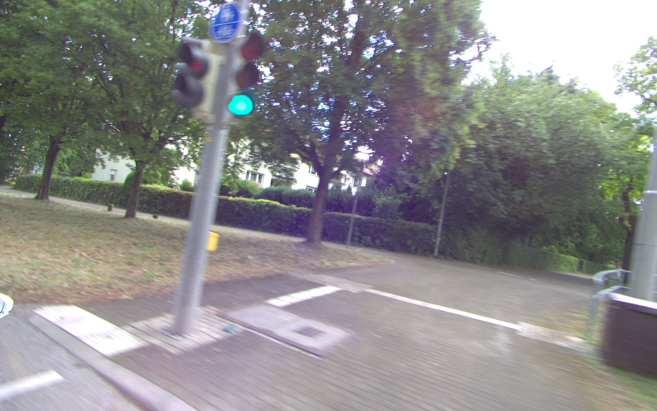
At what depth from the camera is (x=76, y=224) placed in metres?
9.06

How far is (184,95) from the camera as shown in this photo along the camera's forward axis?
331cm

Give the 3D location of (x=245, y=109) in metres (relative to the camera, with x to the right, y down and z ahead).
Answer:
(-0.87, -1.04, 3.46)

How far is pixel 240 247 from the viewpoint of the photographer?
913cm

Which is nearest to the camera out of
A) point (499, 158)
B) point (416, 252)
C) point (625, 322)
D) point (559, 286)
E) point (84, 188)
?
point (625, 322)

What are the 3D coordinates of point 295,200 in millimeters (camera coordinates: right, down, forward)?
(-1899, -763, 18775)

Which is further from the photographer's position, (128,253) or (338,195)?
(338,195)

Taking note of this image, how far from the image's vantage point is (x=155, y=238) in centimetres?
845

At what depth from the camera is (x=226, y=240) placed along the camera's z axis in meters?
9.71

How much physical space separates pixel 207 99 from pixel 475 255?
1574cm

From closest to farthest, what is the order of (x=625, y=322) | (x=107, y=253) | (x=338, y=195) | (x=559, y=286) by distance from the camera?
(x=625, y=322) → (x=107, y=253) → (x=559, y=286) → (x=338, y=195)

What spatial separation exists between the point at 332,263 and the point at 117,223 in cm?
682

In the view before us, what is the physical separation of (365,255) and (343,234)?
5028 millimetres

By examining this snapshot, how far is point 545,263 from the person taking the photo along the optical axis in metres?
26.3

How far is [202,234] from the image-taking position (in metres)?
3.55

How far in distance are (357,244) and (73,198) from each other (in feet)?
68.9

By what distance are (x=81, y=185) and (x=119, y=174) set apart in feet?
12.0

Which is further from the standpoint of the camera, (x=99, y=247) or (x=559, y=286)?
(x=559, y=286)

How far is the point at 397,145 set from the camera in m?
8.25

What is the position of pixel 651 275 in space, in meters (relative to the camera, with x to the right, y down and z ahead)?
(6.62, 1.20, 6.95)

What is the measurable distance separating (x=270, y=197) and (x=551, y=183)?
1432cm

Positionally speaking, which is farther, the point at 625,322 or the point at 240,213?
the point at 240,213

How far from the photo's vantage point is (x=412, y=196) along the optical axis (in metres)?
18.5
